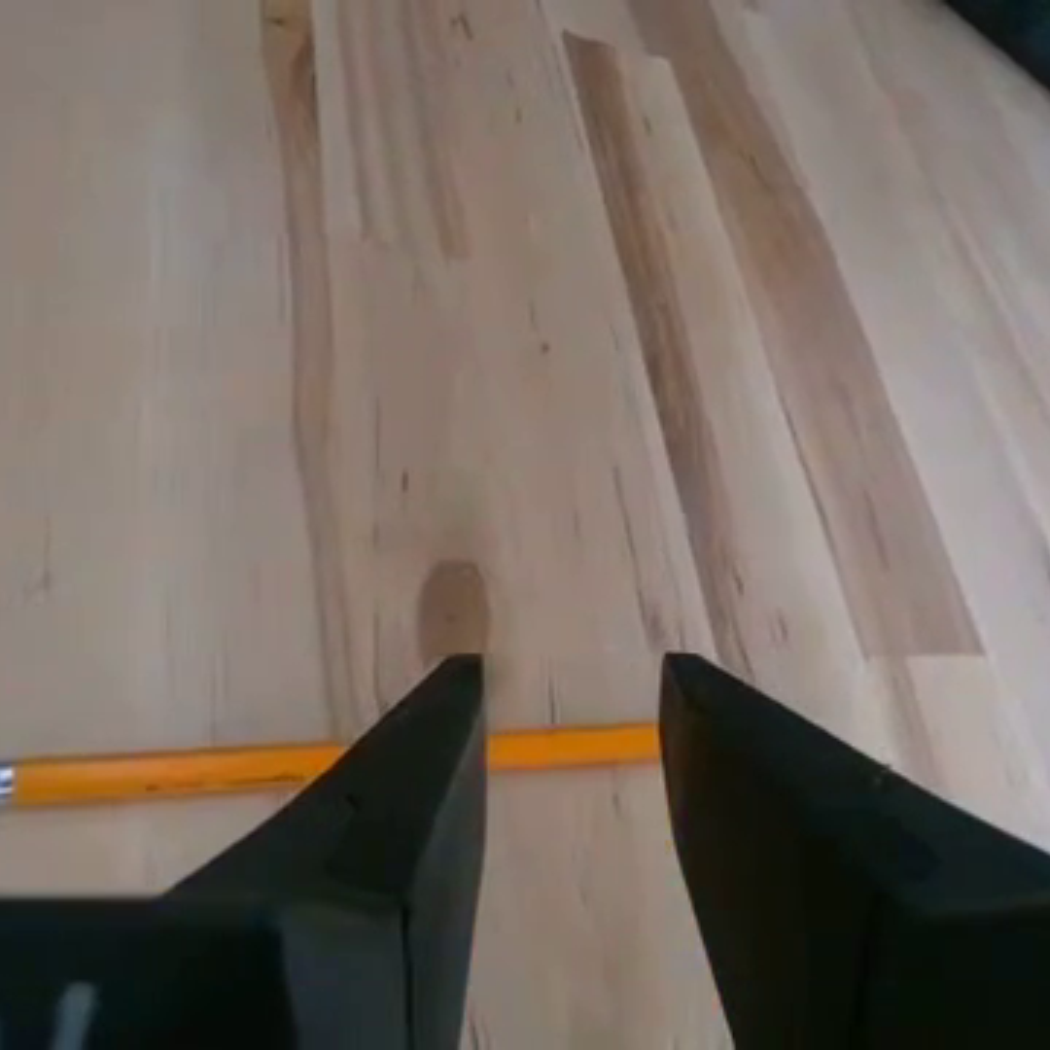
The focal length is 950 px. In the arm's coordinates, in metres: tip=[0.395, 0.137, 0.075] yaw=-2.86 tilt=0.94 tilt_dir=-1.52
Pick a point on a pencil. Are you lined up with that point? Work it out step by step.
Pencil: at (173, 771)
Where the gripper would land if lowered vertically: (423, 845)
Error right in the image ≈ -0.047 m
Error up in the image ≈ 0.008 m
Image right, in the arm's axes = (cos(yaw), sin(yaw)) = (cos(-2.86), sin(-2.86)) = (-0.961, -0.278)
Image up, in the arm's axes = (-sin(yaw), cos(yaw)) = (0.278, -0.961)
Move = error right · image right + error up · image up = -0.047 · (-0.961, -0.278) + 0.008 · (0.278, -0.961) = (0.047, 0.005) m
New position = tip + move = (0.395, 0.137) + (0.047, 0.005) = (0.442, 0.142) m
Length of the move = √(0.047² + 0.005²) = 0.047 m
Lined up (within 0.02 m)? 0.047 ≥ 0.02, so no
